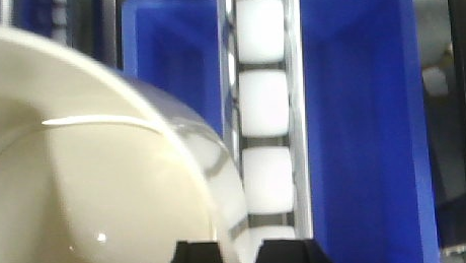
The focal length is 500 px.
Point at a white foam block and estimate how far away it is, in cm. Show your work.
Location: (259, 13)
Endpoints: (237, 30), (282, 28)
Span in the image = sqrt((282 - 237)^2 + (30 - 28)^2) = 45 px
True span: about 2.1 cm
Depth = focal length * true span / span in the image = 500 * 2.1 / 45 = 23.3 cm
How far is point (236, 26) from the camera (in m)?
0.237
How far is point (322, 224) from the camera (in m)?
0.678
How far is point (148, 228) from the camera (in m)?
0.172
